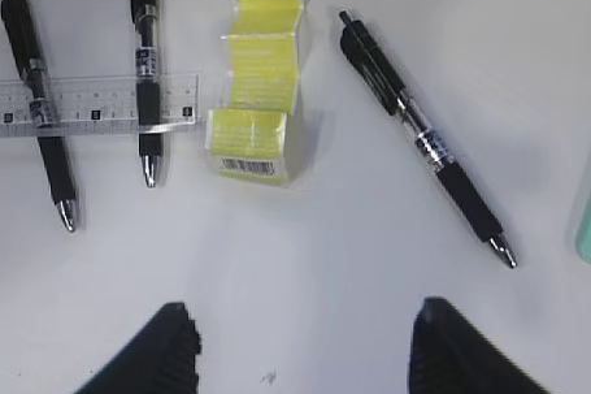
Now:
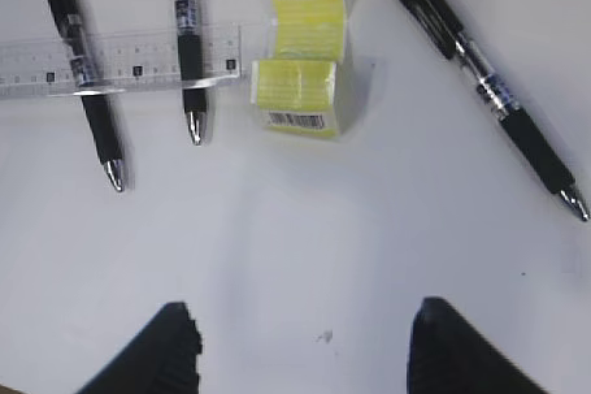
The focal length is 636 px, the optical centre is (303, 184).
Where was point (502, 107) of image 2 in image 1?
[438, 160]
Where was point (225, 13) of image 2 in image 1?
[183, 64]
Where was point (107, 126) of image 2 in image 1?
[62, 167]
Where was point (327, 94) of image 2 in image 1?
[278, 142]
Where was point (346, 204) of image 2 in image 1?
[293, 248]
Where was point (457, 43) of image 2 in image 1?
[399, 100]
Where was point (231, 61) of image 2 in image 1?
[188, 109]
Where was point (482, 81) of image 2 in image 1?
[421, 135]
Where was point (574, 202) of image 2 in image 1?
[503, 250]
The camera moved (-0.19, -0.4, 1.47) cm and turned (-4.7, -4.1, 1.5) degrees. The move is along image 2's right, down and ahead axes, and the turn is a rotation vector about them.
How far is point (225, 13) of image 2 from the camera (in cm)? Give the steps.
In image 1: (183, 64)
Lens distortion: small
With the camera's turn undone = (183, 64) rotated by (4.7, 4.1, -1.5) degrees = (224, 13)
Shift in x = 224 - 225 = -1 px, too small to triangulate
Estimated depth: about 32.1 cm
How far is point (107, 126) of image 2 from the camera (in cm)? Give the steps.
In image 1: (62, 167)
Lens distortion: small
With the camera's turn undone = (62, 167) rotated by (4.7, 4.1, -1.5) degrees = (111, 121)
Shift in y = 121 - 126 = -5 px, too small to triangulate
Estimated depth: about 32.8 cm
